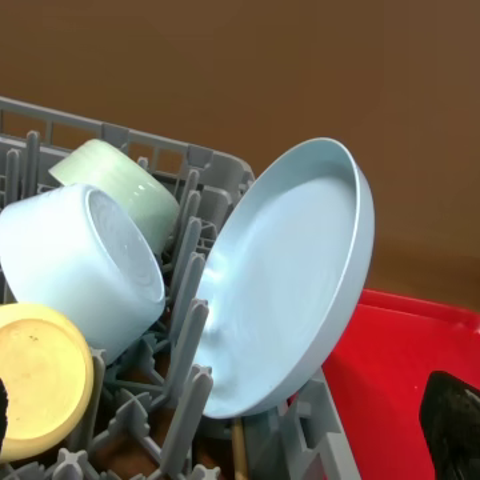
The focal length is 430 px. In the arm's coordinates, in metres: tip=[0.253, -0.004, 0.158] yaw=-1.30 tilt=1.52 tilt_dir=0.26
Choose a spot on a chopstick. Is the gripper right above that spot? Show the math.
Chopstick: at (240, 447)
Going straight down, the gripper lands: below the image
Error right in the image ≈ 0.061 m
Error up in the image ≈ 0.103 m
Image right, in the arm's axes = (cos(yaw), sin(yaw)) = (cos(-1.30), sin(-1.30)) = (0.267, -0.964)
Image up, in the arm's axes = (-sin(yaw), cos(yaw)) = (0.964, 0.267)
Move = error right · image right + error up · image up = 0.061 · (0.267, -0.964) + 0.103 · (0.964, 0.267) = (0.116, -0.031) m
Goal = tip + move = (0.253, -0.004) + (0.116, -0.031) = (0.369, -0.035) m
Distance to move = √(0.116² + (-0.031)²) = 0.120 m
Lined up (within 0.02 m)? 0.120 ≥ 0.02, so no
